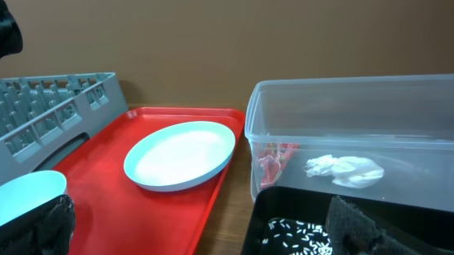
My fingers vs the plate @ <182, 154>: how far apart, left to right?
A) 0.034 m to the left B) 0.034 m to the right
A

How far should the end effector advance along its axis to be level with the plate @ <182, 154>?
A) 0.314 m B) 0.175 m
A

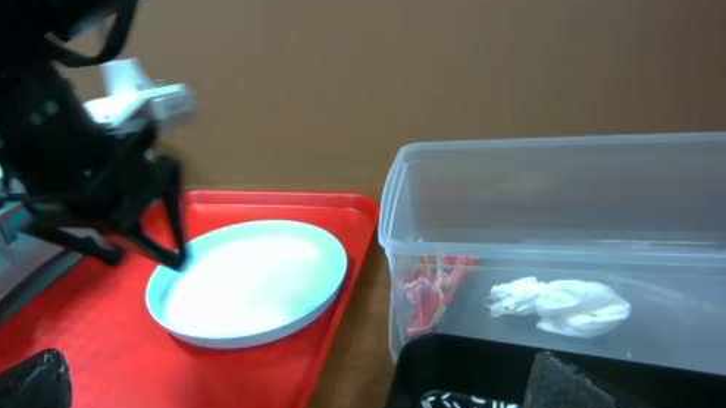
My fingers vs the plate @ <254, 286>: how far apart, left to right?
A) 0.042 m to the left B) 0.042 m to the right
A

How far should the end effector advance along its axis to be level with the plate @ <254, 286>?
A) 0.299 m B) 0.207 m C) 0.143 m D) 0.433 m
A

